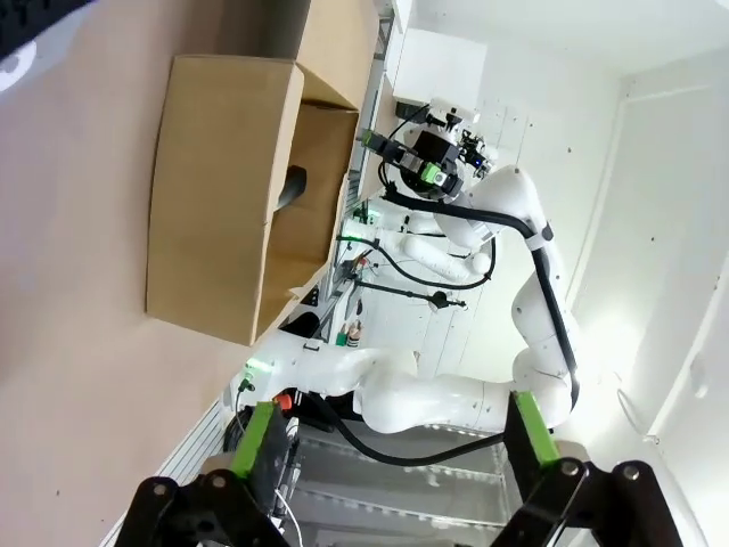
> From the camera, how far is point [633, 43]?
Maybe 1.95 meters.
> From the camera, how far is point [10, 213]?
Maybe 0.13 meters.
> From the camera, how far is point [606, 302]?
Maybe 2.67 meters.
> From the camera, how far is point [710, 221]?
Maybe 1.64 meters.
